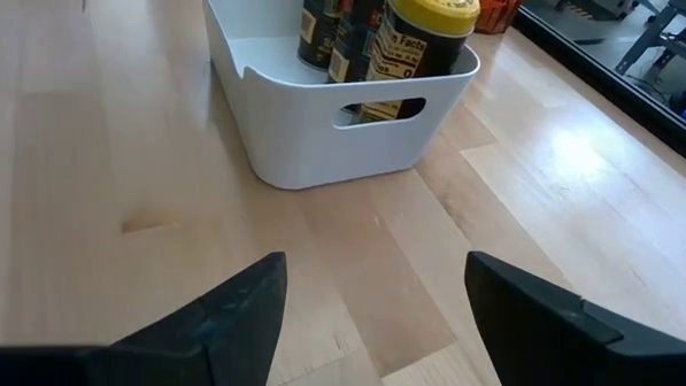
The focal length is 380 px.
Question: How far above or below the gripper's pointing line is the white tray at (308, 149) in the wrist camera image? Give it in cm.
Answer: up by 1.4

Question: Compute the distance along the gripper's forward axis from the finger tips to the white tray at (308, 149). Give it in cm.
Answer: 10.3

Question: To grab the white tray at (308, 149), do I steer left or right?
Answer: left

